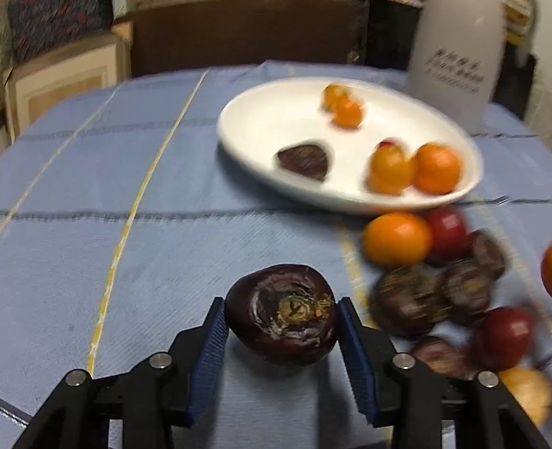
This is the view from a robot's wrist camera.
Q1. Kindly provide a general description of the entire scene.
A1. A black two-fingered gripper is positioned around a dark, round, fruit-like item above a blue-grey surface marked with yellow lines. Behind it is a white dish containing several orange and dark items, and more fruit-like items are gathered on the right. A grey container and some blurred furnishings appear in the background.

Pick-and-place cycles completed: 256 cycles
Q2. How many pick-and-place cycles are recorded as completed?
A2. 256 cycles

Q3. Estimate depth: the dark wrinkled fruit at [283, 315]. In mm, please.
A3. around 105 millimetres

Q4. Compute the depth difference, the spot at pixel [173, 92] minus the blue worktop at [62, 224]. In mm, please.
A4. around 209 millimetres

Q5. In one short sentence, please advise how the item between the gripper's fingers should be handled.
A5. Hold it with gentle, steady pressure so that it is neither crushed nor dropped.

Q6. Relative to the camera, is the spot at pixel [77, 80] nearer than the spot at pixel [245, 187]?
A6. no

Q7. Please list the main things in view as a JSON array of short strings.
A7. ["black gripper fingers", "dark round fruit", "orange fruits", "red fruits", "white dish", "blue-grey table covering", "grey container"]

